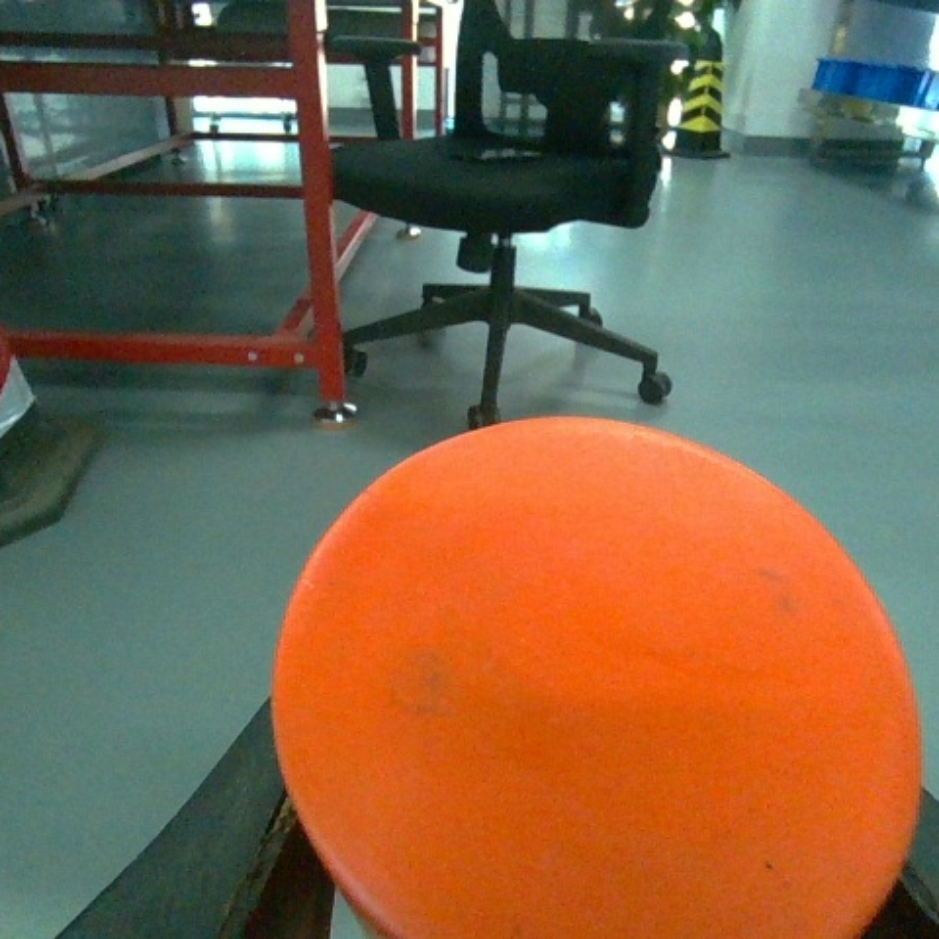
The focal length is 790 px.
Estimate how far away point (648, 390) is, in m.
1.536
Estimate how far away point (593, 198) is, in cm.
124.9
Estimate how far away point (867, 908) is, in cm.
5.8
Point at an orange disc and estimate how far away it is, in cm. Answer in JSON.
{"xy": [599, 685], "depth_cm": 6.1}
